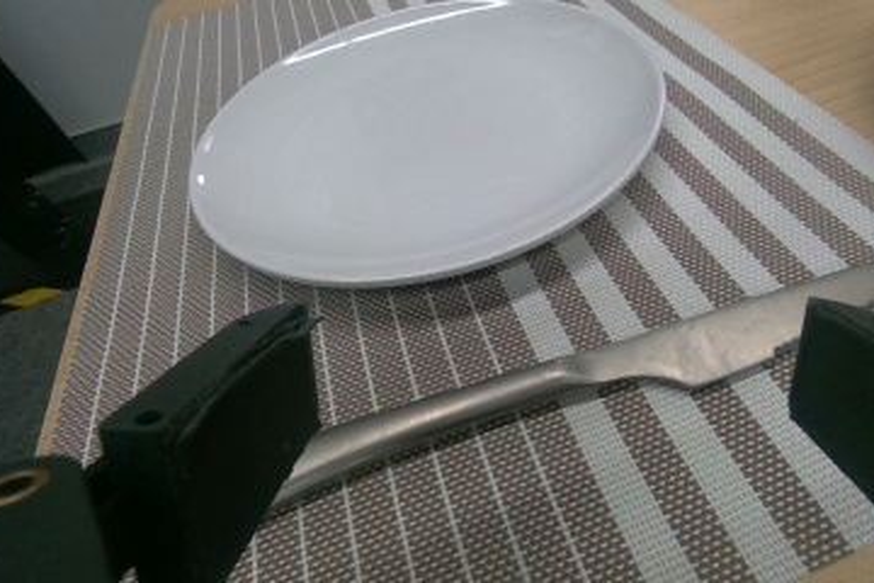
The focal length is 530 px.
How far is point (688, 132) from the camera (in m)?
0.216
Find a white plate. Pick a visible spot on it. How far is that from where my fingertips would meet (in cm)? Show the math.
Where the fingertips would meet: pixel (544, 326), depth ≈ 11.4 cm
White plate: pixel (435, 139), depth ≈ 23.1 cm
Ahead = object depth − fingertip depth = 23.1 − 11.4 = 11.7 cm
Right of the fingertips ≈ -3.7 cm
Down from the fingertips ≈ -7.4 cm
Total distance = √(ahead² + right² + down²) = √(11.7² + (-3.7)² + (-7.4)²) = 14.3 cm
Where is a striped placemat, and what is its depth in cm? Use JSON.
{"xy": [639, 482], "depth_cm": 13.2}
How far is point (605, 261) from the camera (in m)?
0.179
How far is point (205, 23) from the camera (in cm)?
37.2
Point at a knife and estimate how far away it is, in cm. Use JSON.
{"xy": [695, 351], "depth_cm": 15.1}
